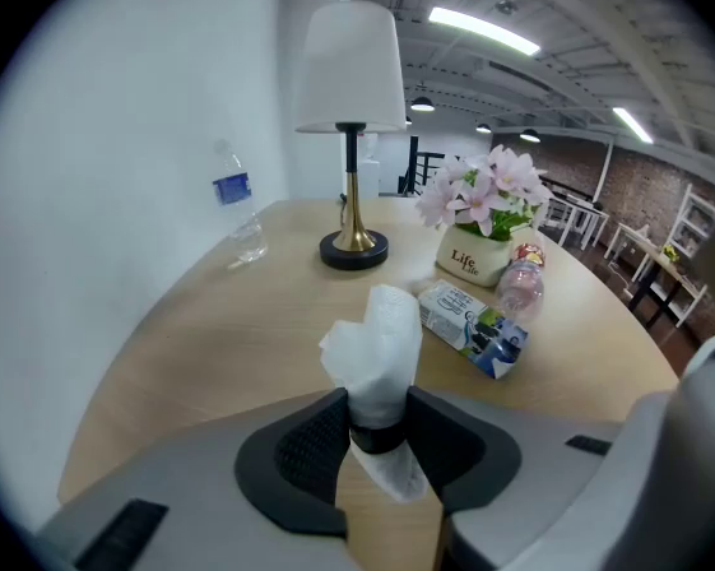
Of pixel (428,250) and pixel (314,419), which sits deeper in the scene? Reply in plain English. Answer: Pixel (428,250) is the farther one.
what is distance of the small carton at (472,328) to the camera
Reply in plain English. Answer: 16.6 centimetres from the camera.
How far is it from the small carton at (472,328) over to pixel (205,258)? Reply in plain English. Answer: Around 53.3 centimetres, point to point.
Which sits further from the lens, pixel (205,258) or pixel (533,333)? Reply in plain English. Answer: pixel (205,258)
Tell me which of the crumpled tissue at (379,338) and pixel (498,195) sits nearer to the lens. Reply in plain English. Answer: The crumpled tissue at (379,338) is nearer the lens.
